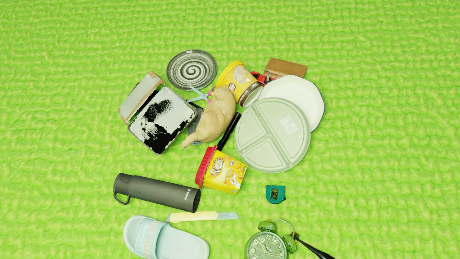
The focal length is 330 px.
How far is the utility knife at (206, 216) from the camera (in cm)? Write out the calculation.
Edges: (166, 218), (237, 214)
True span across the view ≈ 19.8 cm
Span in the image = √((237 − 166)² + (218 − 214)²) = 71 px
Distance from the camera = focal length × true span ÷ span in the image = 330 × 19.8 ÷ 71 = 92.0 cm
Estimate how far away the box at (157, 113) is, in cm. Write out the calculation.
Edges: (130, 92), (178, 135)
True span across the view ≈ 19.8 cm
Span in the image = √((178 − 130)² + (135 − 92)²) = 64 px
Distance from the camera = focal length × true span ÷ span in the image = 330 × 19.8 ÷ 64 = 102.1 cm
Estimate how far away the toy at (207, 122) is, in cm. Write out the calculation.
Edges: (223, 86), (185, 148)
True span across the view ≈ 21.7 cm
Span in the image = √((223 − 185)² + (148 − 86)²) = 73 px
Distance from the camera = focal length × true span ÷ span in the image = 330 × 21.7 ÷ 73 = 98.1 cm
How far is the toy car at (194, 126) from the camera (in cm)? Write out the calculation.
Edges: (195, 108), (194, 145)
True span across the view ≈ 11.7 cm
Span in the image = √((195 − 194)² + (145 − 108)²) = 37 px
Distance from the camera = focal length × true span ÷ span in the image = 330 × 11.7 ÷ 37 = 104.4 cm
